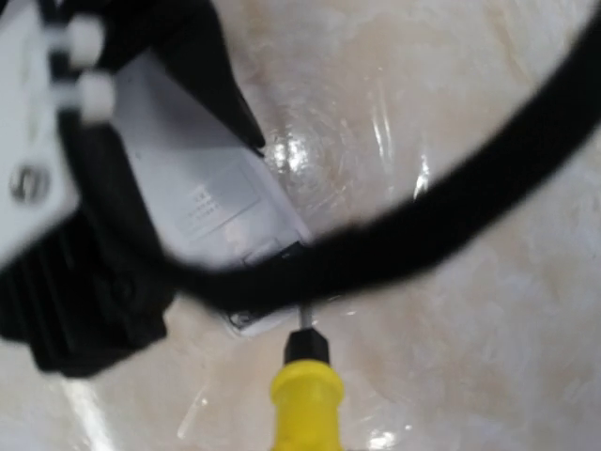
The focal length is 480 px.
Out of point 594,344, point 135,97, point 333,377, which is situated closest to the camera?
point 333,377

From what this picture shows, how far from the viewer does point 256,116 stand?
0.232 meters

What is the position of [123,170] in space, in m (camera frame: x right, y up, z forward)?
(-0.036, 0.012, 0.098)

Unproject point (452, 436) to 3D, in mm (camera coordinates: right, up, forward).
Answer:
(85, -114, 241)

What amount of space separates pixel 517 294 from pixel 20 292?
9.60 inches

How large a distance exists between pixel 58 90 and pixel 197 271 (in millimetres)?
134

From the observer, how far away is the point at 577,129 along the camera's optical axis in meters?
0.261

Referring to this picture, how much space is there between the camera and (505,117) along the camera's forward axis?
9.95 inches

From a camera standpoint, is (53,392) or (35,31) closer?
(35,31)

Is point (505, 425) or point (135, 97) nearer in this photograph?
point (135, 97)

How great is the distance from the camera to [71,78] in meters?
0.082

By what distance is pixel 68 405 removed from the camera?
0.699ft

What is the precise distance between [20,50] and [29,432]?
20.5 cm

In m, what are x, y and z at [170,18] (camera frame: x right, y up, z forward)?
(-0.034, 0.056, 0.122)

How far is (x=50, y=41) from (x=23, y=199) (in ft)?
0.098

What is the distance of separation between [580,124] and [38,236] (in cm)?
29.1

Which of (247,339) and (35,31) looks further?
(247,339)

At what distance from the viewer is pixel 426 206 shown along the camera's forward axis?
24.3 cm

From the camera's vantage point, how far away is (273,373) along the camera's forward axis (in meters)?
0.228

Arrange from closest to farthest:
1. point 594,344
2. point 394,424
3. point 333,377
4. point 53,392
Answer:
point 333,377 → point 53,392 → point 394,424 → point 594,344

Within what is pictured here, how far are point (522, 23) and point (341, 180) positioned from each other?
0.152 m

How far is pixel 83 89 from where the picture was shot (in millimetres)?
82

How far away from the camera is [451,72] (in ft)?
0.816
